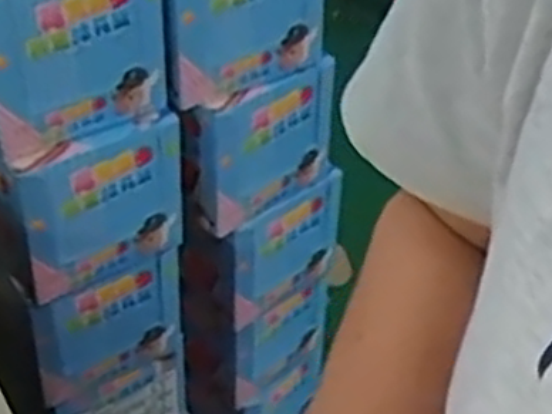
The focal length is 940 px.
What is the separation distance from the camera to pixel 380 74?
352mm

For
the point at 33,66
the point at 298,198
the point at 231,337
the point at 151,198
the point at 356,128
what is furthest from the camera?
the point at 231,337

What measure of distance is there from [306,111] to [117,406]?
0.346 meters

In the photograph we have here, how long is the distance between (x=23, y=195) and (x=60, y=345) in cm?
16.6

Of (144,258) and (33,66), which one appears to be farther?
(144,258)

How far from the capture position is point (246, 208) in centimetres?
86.9

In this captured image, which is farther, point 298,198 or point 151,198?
point 298,198

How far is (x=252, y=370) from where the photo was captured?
103.0 centimetres

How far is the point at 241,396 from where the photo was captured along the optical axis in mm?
1040

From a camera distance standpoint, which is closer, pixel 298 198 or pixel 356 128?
pixel 356 128

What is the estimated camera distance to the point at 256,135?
843mm

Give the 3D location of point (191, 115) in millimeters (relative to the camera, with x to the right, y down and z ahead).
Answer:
(-72, -77, 795)

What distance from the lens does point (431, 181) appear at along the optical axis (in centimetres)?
34.7

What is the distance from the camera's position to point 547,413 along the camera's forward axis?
20.6 cm

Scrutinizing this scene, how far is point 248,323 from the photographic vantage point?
38.09 inches

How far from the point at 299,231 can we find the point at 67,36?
0.349m

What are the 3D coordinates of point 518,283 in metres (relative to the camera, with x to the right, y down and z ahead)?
(0.058, 0.018, 0.229)

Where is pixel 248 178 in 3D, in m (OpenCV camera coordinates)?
(-0.026, -0.026, 0.855)

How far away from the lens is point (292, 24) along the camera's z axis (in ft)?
2.683

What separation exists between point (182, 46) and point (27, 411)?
43.9cm

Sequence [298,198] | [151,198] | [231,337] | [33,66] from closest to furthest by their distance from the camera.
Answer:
[33,66]
[151,198]
[298,198]
[231,337]

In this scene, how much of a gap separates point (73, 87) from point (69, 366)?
0.270m

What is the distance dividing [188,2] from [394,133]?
0.431 m
